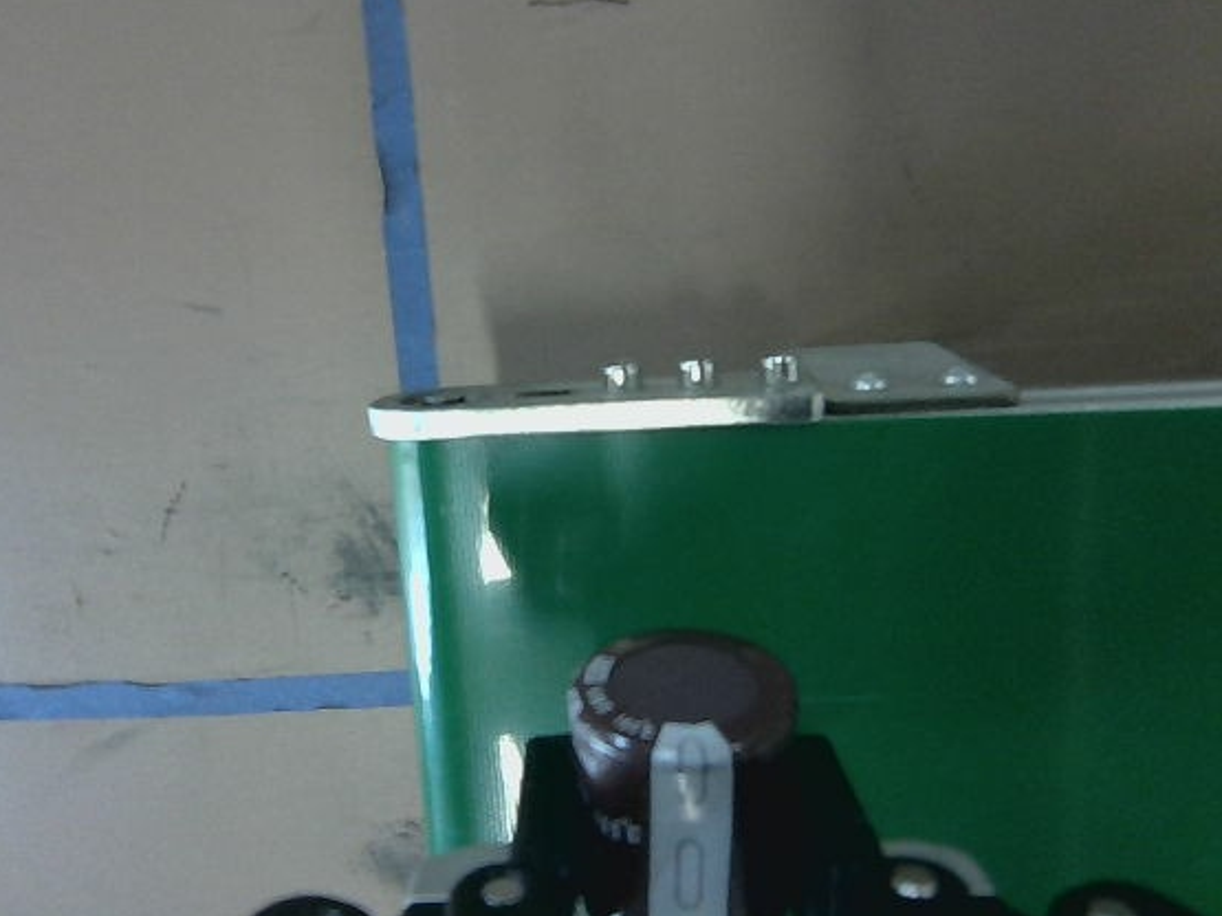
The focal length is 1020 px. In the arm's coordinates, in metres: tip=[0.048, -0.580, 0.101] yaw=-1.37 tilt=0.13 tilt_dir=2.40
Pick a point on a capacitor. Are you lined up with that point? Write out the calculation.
Capacitor: at (679, 723)
Spot straight below the gripper: (674, 800)
Error right in the picture ≈ 0.001 m
Error up in the picture ≈ 0.022 m
Picture right, in the arm's axes = (cos(yaw), sin(yaw)) = (cos(-1.37), sin(-1.37)) = (0.199, -0.980)
Picture up, in the arm's axes = (-sin(yaw), cos(yaw)) = (0.980, 0.199)
Move = error right × picture right + error up × picture up = 0.001 × (0.199, -0.980) + 0.022 × (0.980, 0.199) = (0.022, 0.003) m
Goal = tip + move = (0.048, -0.580) + (0.022, 0.003) = (0.070, -0.577) m
Length of the move = √(0.022² + 0.003²) = 0.022 m
Lined up (within 0.02 m)? 0.022 ≥ 0.02, so no
